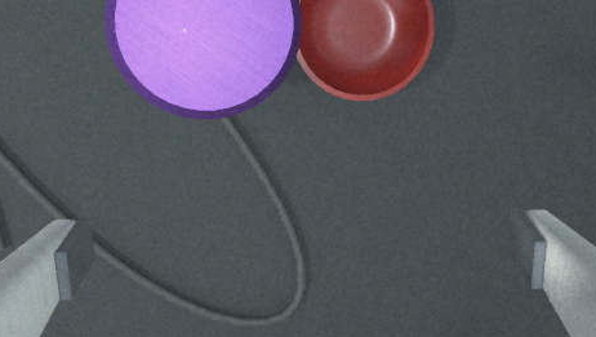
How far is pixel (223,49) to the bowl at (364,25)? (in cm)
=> 14 centimetres
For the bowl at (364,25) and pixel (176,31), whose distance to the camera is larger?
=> the bowl at (364,25)
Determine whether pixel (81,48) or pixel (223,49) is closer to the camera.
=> pixel (223,49)
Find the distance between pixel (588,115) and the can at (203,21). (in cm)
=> 26 centimetres
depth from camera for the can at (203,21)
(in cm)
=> 25 centimetres
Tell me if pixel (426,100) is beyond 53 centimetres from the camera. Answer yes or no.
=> no
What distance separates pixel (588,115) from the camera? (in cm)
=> 41 centimetres
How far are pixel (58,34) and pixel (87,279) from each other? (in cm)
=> 13 centimetres
